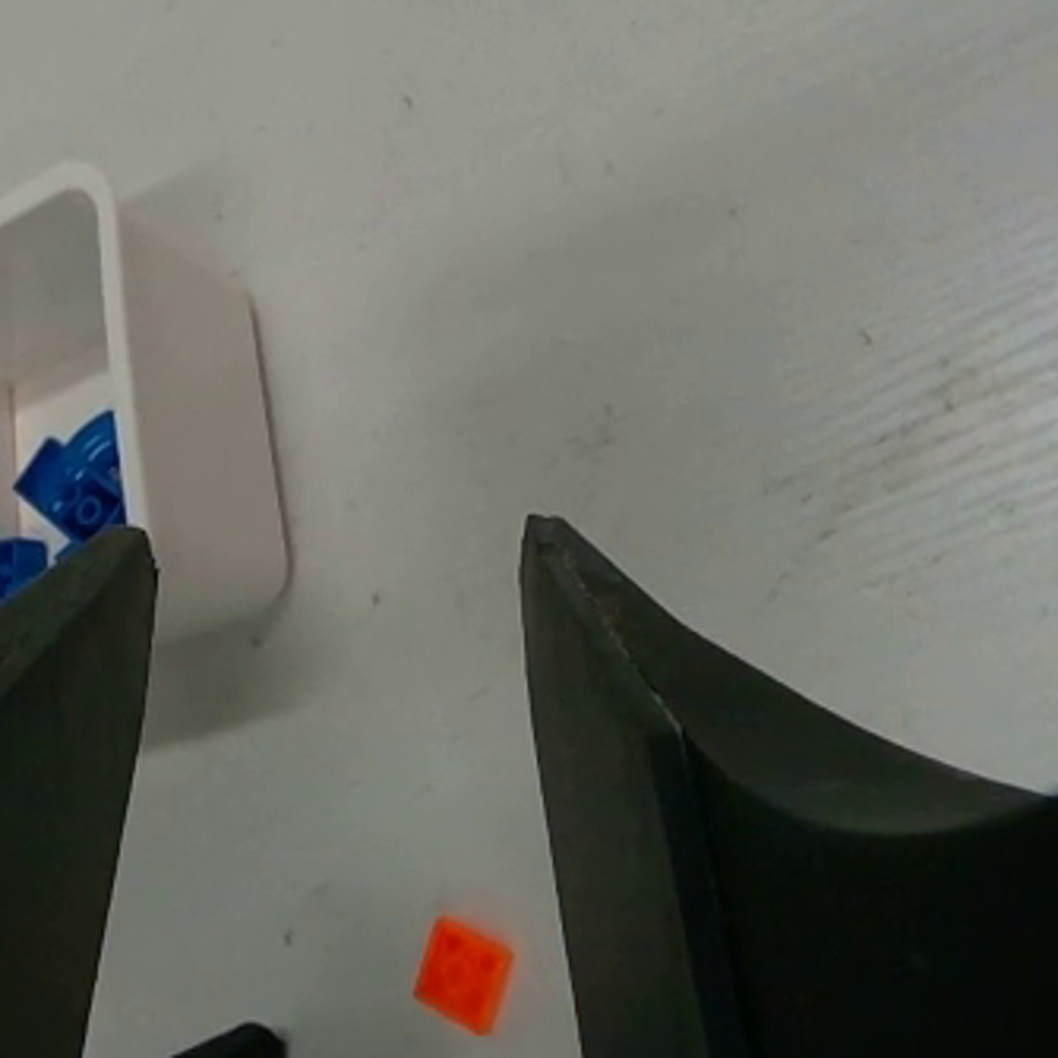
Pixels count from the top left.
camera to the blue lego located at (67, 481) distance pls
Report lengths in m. approx. 0.290 meters
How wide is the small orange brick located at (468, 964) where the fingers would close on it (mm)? approx. 17 millimeters
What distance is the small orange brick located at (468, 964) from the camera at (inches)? approx. 9.4 inches
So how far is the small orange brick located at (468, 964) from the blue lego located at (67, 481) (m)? approx. 0.137 meters
